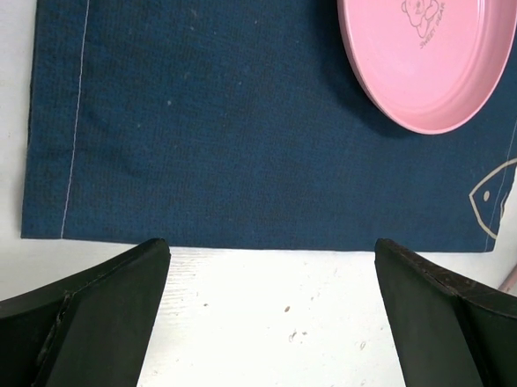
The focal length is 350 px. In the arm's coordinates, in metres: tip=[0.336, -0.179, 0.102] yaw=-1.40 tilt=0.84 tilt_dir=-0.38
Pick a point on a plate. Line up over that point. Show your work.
Plate: at (427, 53)
Spot straight below the gripper: (207, 209)
Gap right in the image ≈ 0.193 m
Gap up in the image ≈ 0.115 m
Image right, in the arm's axes = (cos(yaw), sin(yaw)) = (cos(-1.40), sin(-1.40)) = (0.170, -0.985)
Image up, in the arm's axes = (-sin(yaw), cos(yaw)) = (0.985, 0.170)
Move = gap right · image right + gap up · image up = 0.193 · (0.170, -0.985) + 0.115 · (0.985, 0.170) = (0.146, -0.171) m
New position = tip + move = (0.336, -0.179) + (0.146, -0.171) = (0.482, -0.350) m
Distance to move = √(0.146² + (-0.171)²) = 0.225 m
Lined up before moving (within 0.02 m)? 0.225 ≥ 0.02, so no
